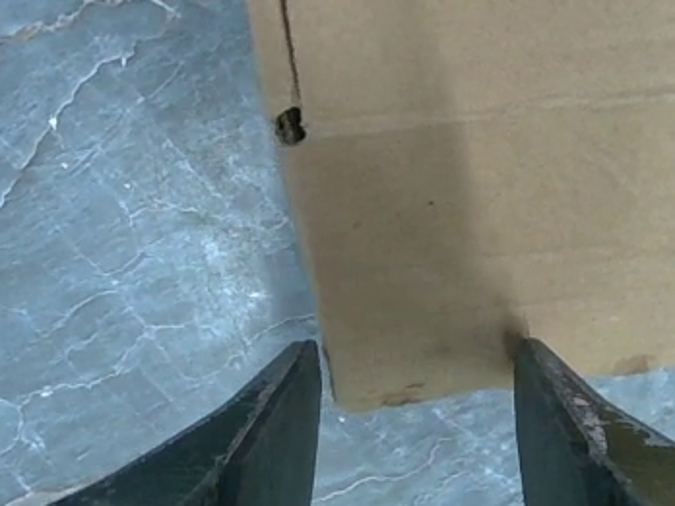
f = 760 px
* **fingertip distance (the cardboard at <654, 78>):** 0.07 m
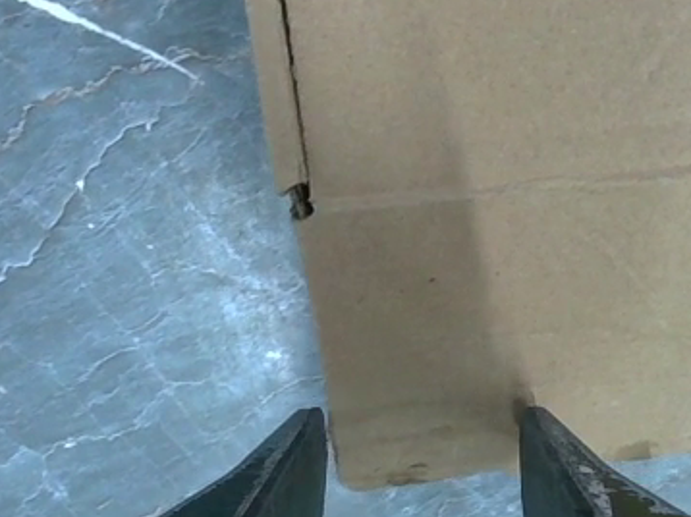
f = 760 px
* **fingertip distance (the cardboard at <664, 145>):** 0.07 m
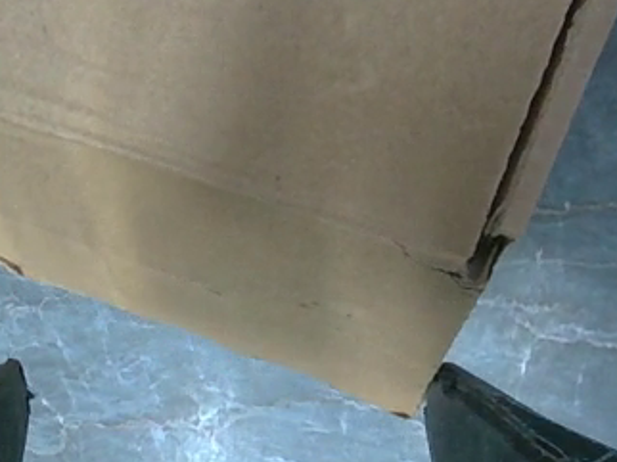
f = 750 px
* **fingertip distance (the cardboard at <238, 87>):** 0.06 m
